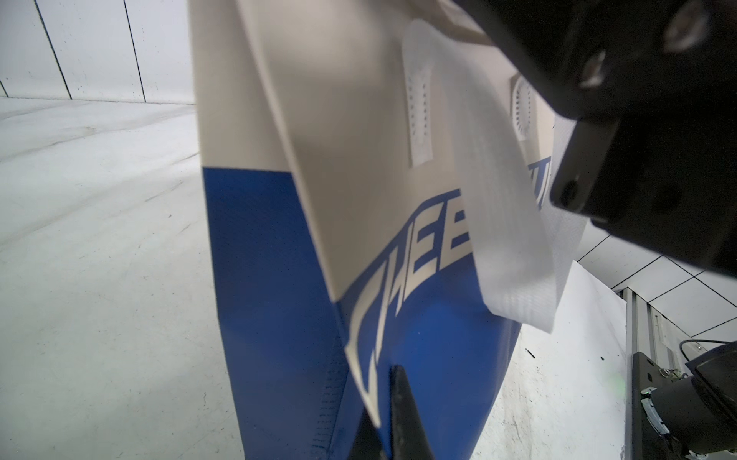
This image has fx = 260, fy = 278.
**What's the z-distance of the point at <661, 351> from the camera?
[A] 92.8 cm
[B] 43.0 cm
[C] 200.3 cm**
[B]

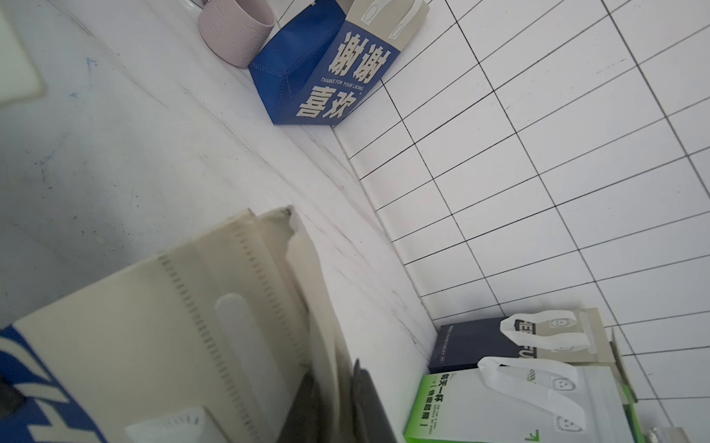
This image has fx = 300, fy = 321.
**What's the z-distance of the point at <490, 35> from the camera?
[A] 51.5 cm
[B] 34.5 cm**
[A]

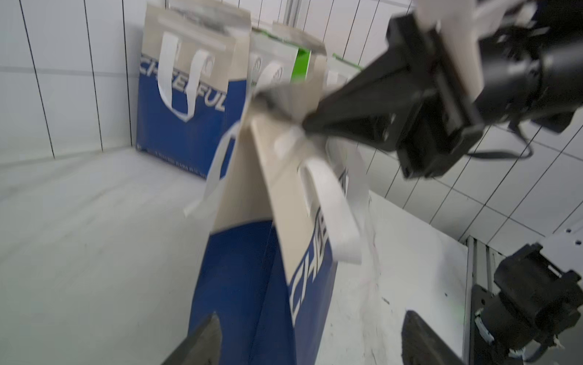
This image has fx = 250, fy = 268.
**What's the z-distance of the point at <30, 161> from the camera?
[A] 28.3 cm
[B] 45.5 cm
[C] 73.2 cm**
[B]

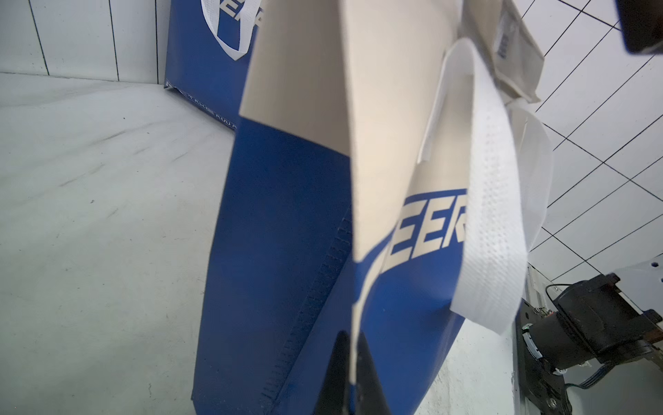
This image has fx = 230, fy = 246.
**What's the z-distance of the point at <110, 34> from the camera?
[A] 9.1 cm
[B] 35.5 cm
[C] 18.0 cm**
[B]

